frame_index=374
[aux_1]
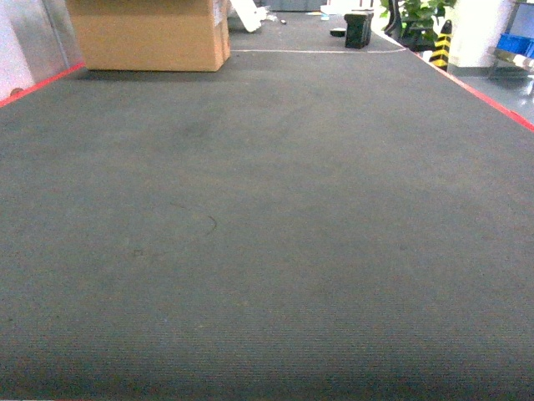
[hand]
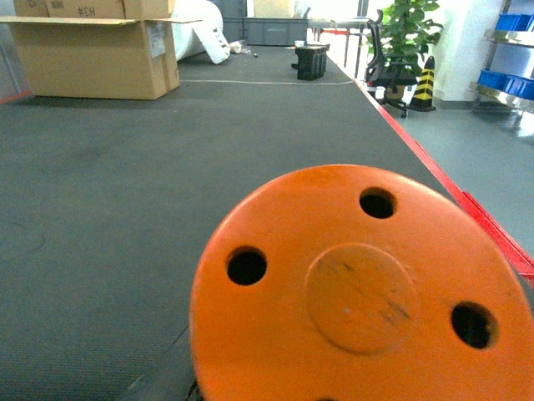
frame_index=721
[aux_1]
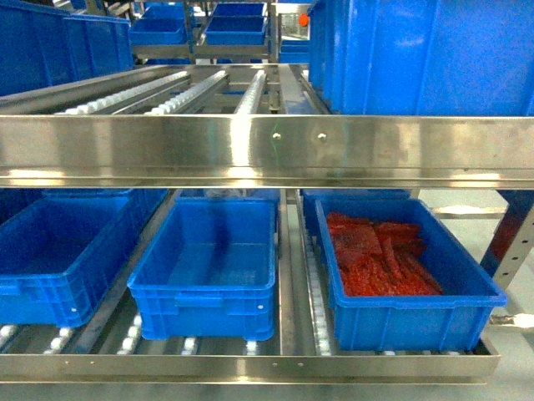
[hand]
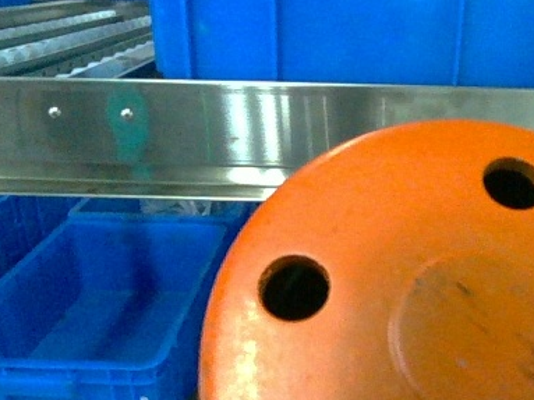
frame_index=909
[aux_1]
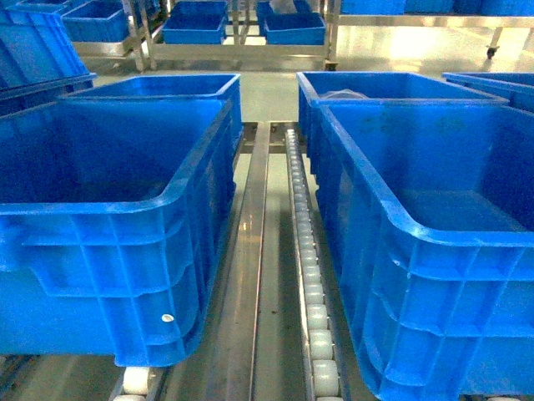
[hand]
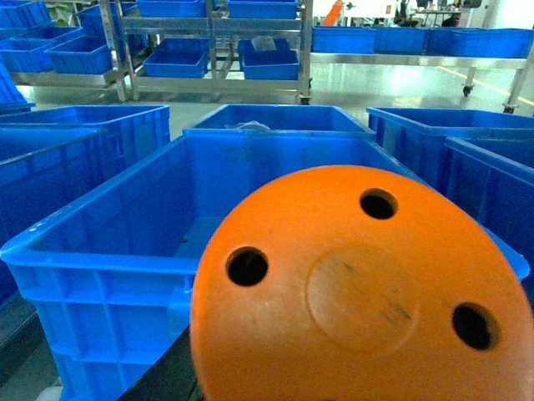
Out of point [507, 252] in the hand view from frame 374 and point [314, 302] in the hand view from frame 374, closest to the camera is point [314, 302] in the hand view from frame 374.
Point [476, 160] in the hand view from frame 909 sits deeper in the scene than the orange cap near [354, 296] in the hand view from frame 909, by 0.43 meters.
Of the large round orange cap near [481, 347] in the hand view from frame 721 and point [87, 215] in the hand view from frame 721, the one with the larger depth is point [87, 215] in the hand view from frame 721.
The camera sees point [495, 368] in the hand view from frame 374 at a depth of 0.06 meters.
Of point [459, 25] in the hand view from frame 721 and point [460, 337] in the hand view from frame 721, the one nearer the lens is point [460, 337] in the hand view from frame 721.
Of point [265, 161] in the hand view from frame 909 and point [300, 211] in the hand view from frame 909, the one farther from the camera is point [265, 161] in the hand view from frame 909.
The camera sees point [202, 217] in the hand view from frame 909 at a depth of 0.62 meters.
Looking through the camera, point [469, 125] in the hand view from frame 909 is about 1.02 meters away.
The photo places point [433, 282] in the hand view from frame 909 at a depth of 0.07 meters.
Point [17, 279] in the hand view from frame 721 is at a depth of 0.94 meters.
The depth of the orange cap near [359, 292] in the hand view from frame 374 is 0.07 meters.
